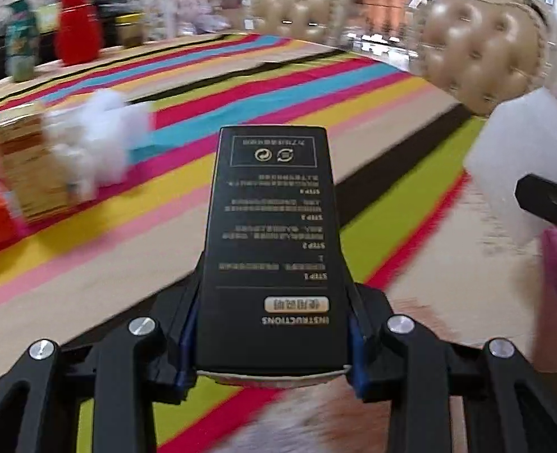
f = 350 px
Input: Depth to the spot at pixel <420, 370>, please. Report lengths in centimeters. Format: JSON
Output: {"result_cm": 6.5}
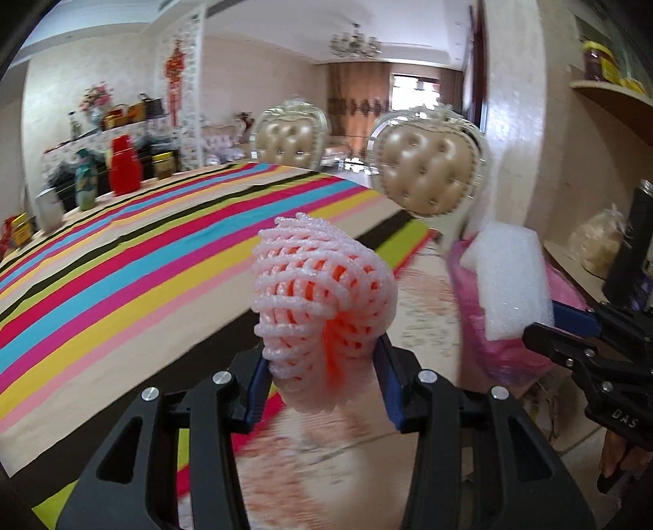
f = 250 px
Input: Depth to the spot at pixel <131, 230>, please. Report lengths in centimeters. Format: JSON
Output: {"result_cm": 41.9}
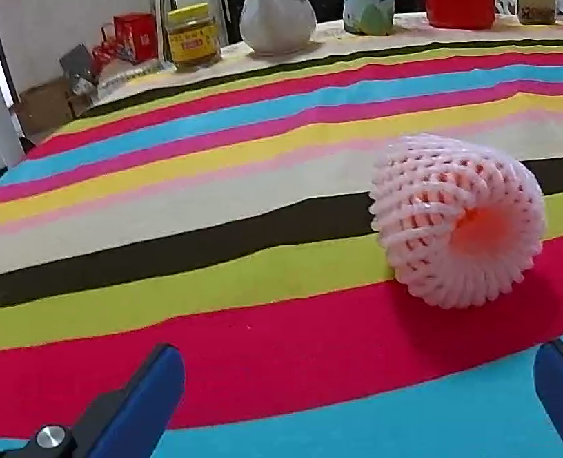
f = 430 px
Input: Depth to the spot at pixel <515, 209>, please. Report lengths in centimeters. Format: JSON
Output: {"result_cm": 17.2}
